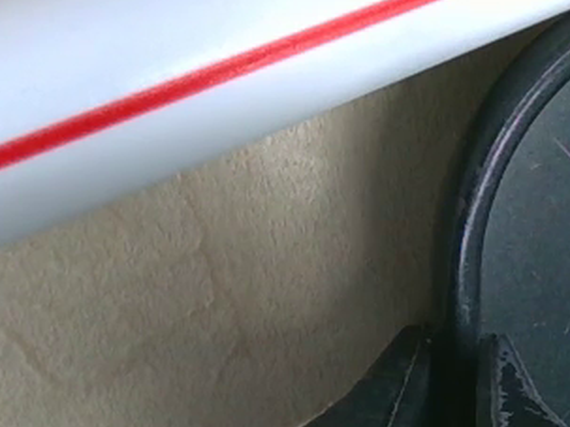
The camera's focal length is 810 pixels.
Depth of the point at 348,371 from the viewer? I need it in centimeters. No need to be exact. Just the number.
15
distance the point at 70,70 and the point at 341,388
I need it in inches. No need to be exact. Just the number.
3
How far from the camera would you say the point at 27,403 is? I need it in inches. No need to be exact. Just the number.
5
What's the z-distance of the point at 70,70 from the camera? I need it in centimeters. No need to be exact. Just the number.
9
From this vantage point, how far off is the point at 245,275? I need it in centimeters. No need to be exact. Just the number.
13
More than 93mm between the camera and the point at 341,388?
yes
